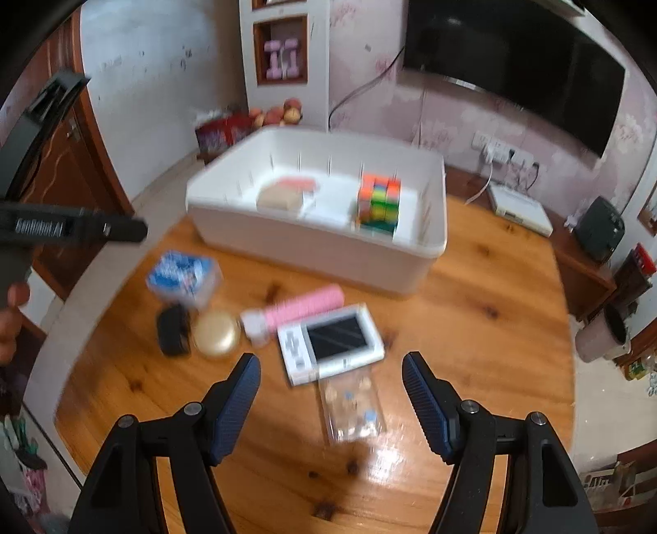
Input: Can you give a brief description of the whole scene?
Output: A wooden table in a home holds a large open tub and several small items, including a handheld device with a screen. Behind it, a television hangs on the wall above a shelf with some electronics. Black gripper jaws reach in from the bottom of the view.
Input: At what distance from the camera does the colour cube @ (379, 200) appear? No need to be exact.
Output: About 31 cm
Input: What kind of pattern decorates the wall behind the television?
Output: The wall has a floral pattern.
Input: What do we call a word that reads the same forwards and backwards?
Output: It is called a palindrome.
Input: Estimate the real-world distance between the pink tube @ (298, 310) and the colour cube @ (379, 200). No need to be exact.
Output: About 18 cm
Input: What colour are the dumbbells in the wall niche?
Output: The dumbbells are light purple.
